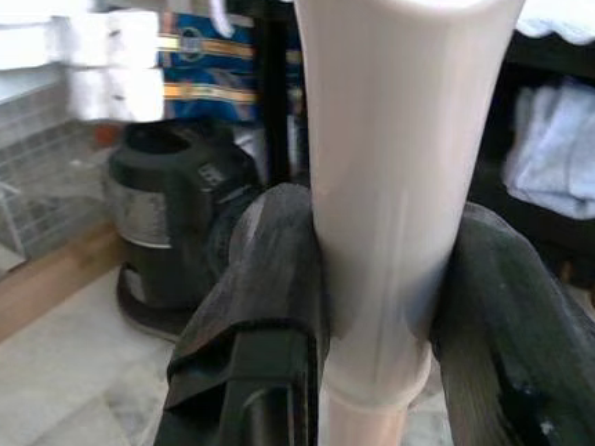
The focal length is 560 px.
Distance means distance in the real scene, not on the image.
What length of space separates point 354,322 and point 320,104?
0.037 m

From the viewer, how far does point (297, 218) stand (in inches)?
3.41

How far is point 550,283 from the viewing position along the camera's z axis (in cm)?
6.7

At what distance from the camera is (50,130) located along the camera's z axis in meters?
1.267

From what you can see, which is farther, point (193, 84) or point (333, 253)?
point (193, 84)

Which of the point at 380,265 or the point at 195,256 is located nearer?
the point at 380,265

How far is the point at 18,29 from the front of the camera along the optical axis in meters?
0.983

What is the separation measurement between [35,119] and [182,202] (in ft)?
1.646

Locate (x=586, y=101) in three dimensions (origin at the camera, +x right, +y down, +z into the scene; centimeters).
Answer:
(42.4, -17.8, 78.9)

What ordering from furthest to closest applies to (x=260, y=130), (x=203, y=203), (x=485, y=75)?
(x=260, y=130) → (x=203, y=203) → (x=485, y=75)

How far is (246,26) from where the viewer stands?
3.561ft

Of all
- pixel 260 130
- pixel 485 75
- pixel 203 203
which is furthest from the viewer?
pixel 260 130

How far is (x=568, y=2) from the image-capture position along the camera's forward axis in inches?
27.48

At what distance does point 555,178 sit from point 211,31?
2.139 ft

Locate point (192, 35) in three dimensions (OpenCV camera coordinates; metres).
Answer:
(-0.186, -0.335, 0.995)

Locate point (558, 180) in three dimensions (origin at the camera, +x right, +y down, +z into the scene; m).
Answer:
(0.351, -0.057, 0.733)

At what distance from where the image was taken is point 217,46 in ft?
3.426

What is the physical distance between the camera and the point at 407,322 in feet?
0.288

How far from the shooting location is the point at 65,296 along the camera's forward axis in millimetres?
1230

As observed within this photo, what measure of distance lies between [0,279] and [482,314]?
1.291m

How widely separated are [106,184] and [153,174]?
5.24 inches

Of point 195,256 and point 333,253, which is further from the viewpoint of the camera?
point 195,256

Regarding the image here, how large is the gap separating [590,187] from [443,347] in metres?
0.736
